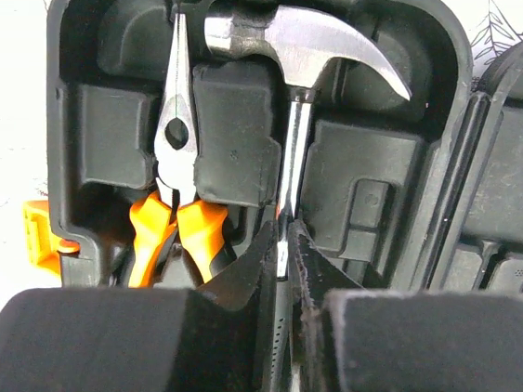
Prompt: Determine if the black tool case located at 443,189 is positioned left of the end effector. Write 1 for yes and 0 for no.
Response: 0

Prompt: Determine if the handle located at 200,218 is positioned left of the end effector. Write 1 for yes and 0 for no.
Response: 1

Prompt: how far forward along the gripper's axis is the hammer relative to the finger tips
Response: About 0.030 m along the axis.

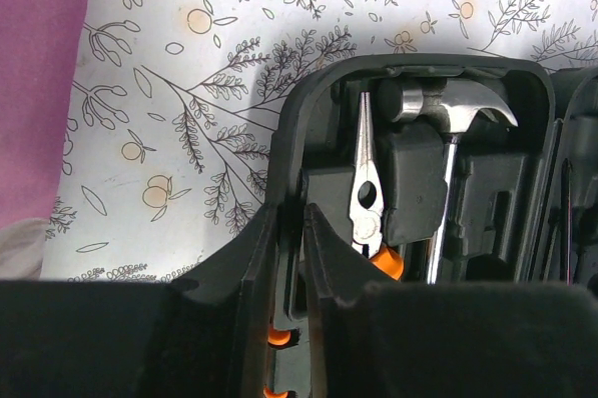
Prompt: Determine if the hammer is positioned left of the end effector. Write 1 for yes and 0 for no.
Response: 0

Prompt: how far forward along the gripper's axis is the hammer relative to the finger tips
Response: About 0.047 m along the axis.

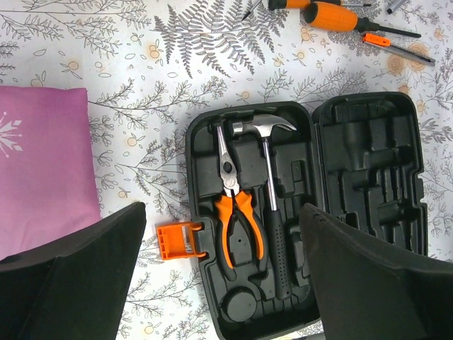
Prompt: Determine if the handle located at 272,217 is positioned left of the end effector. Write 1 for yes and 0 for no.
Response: 0

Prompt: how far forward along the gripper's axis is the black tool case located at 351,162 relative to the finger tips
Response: About 0.146 m along the axis.

